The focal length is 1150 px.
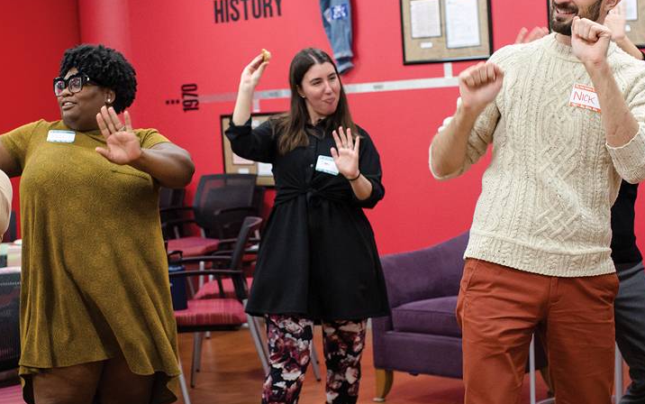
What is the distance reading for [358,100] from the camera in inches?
314

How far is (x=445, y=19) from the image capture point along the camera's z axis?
294 inches

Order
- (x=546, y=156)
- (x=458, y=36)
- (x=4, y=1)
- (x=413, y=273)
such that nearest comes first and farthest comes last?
1. (x=546, y=156)
2. (x=413, y=273)
3. (x=458, y=36)
4. (x=4, y=1)

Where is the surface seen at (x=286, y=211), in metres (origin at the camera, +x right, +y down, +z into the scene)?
(-0.14, 0.04, 4.48)

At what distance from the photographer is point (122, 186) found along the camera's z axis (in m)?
3.58

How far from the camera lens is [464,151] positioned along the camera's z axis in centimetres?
279

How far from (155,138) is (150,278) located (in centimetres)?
45

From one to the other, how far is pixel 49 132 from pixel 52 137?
46 millimetres

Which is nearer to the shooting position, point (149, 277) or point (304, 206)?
point (149, 277)

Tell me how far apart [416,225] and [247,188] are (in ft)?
4.25

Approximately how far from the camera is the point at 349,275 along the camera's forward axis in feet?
14.6

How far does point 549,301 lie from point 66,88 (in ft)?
5.70

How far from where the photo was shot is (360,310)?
4.46 metres

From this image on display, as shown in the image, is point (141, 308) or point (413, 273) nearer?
point (141, 308)

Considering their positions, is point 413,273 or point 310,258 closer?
point 310,258

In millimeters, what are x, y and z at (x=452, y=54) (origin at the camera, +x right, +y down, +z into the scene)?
(834, -946, 7441)

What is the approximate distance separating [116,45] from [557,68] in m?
6.88

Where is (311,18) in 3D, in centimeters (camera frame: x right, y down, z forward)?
(-8, -130, 816)

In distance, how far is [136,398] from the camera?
377 cm

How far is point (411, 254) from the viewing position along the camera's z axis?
6011 millimetres

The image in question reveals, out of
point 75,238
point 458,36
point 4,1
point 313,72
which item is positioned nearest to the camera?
point 75,238

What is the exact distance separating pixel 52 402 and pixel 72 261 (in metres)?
0.48

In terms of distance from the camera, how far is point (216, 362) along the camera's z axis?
704 centimetres
